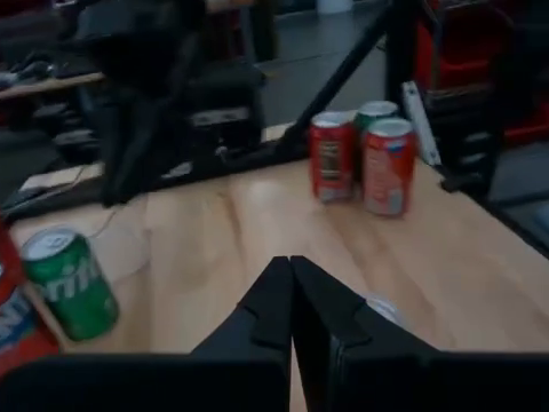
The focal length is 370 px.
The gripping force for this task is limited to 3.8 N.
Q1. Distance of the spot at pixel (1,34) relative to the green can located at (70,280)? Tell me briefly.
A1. Best guess: 124.1 inches.

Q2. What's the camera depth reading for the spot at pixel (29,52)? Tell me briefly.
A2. Looks like 100.0 inches.

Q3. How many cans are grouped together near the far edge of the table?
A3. There are three cans grouped together near the far edge of the table.

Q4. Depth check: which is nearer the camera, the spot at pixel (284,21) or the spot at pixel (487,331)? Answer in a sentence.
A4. The spot at pixel (487,331) is closest.

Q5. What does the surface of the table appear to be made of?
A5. Light-coloured wood

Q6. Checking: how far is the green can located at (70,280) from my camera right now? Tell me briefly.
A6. 13.8 inches, roughly.

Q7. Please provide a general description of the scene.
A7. The image is a dim, somewhat blurred view of a table with red and green beverage cans on it. A black gripper extends into the foreground from the bottom edge. Dark equipment and a cluttered room are visible in the background.

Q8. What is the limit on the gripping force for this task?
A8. The gripping force is limited to 3.8 N.

